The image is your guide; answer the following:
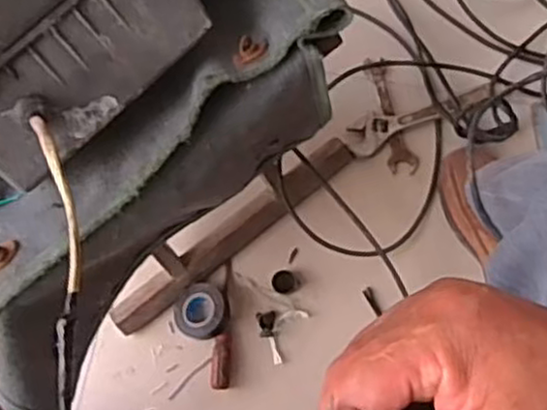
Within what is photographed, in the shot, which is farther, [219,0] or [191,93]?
[219,0]

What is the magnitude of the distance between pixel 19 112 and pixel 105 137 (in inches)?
3.84

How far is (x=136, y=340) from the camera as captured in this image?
0.831 metres

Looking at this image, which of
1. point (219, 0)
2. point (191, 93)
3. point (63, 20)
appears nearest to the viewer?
point (63, 20)

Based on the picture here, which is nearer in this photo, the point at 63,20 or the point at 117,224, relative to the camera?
the point at 63,20

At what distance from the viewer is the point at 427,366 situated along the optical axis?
23.8 centimetres

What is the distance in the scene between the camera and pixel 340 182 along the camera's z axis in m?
0.854

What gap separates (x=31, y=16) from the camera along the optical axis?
1.591 ft

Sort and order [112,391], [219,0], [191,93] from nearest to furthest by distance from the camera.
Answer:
[191,93] < [219,0] < [112,391]

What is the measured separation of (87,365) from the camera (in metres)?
0.830

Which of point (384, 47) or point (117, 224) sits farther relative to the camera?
point (384, 47)

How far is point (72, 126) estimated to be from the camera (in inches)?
20.44

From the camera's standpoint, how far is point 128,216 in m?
0.555

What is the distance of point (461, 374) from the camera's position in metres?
0.234

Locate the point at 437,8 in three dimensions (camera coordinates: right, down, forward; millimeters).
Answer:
(196, -236, 869)

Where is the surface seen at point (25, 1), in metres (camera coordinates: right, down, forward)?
(-0.159, -0.131, 0.478)

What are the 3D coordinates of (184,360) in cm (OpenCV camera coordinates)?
(-10.0, 17.4, 82.7)

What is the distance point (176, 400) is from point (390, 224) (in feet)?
1.019

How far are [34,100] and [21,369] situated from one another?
0.724ft

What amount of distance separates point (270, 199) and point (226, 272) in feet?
0.321

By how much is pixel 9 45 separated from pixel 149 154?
0.121m

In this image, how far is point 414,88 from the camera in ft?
2.829

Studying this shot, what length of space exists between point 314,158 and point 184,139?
0.310 metres
